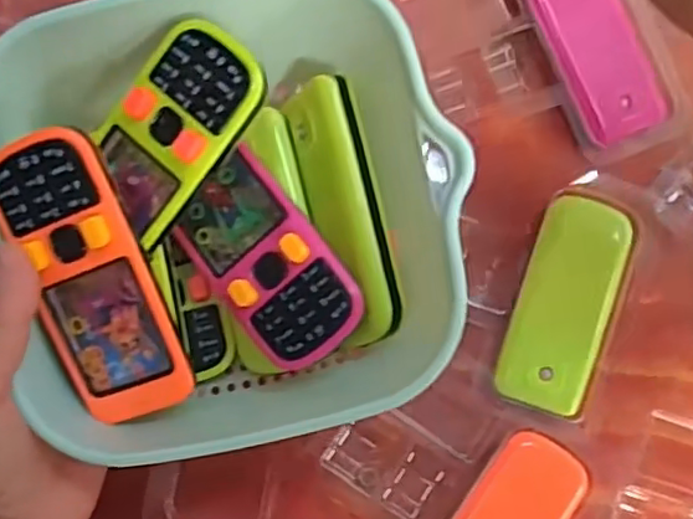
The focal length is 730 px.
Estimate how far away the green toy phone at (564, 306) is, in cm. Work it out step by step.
Edge pixels: (600, 199), (532, 408)
Actual size across the line of sight ≈ 10.6 cm
Size in pixels = √((600 − 532)² + (408 − 199)²) = 220 px
Distance from the camera = focal length × actual size ÷ size in pixels = 730 × 10.6 ÷ 220 = 35.2 cm
